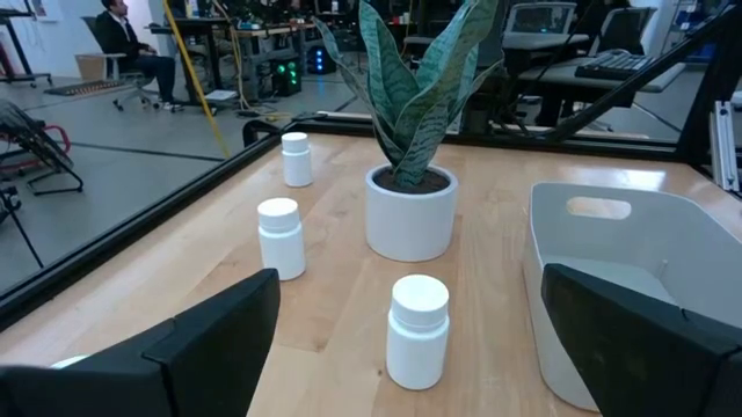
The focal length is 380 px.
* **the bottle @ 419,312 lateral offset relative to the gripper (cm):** right 1.7
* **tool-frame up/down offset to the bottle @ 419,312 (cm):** down 7.9
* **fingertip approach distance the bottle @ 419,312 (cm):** 9.6
